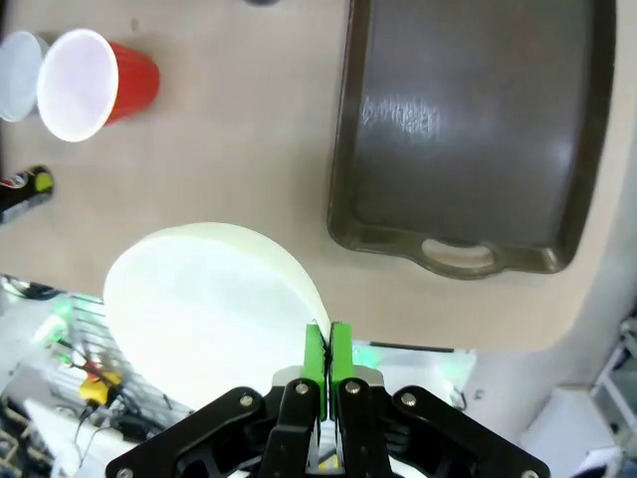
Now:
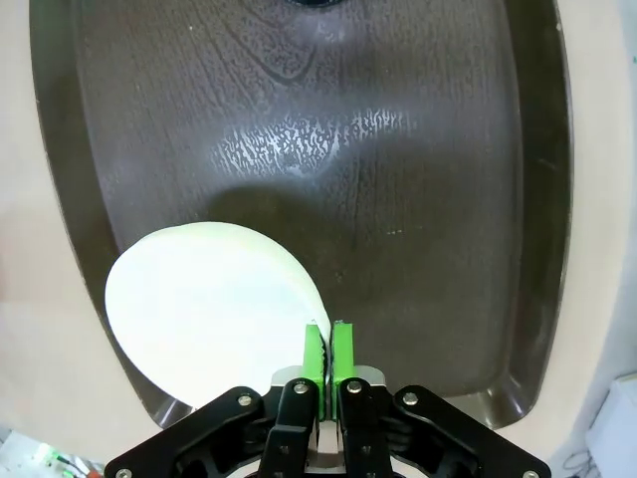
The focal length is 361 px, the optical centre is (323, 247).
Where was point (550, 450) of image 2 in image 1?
[562, 330]
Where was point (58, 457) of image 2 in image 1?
[59, 340]
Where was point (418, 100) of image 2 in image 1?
[550, 72]
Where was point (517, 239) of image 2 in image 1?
[575, 155]
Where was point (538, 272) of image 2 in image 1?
[583, 176]
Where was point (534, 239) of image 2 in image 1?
[583, 158]
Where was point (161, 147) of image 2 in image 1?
[423, 41]
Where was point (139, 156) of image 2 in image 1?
[406, 39]
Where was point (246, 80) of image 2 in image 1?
[481, 29]
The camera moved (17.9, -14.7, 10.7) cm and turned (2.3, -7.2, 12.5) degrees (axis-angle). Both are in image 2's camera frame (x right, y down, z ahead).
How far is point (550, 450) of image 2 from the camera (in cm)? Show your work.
Match in image 1: (562, 330)
Lens distortion: too large to triangulate
Depth ≈ 26.3 cm
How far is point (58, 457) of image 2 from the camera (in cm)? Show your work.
Match in image 1: (59, 340)
Lens distortion: too large to triangulate
Depth ≈ 56.8 cm
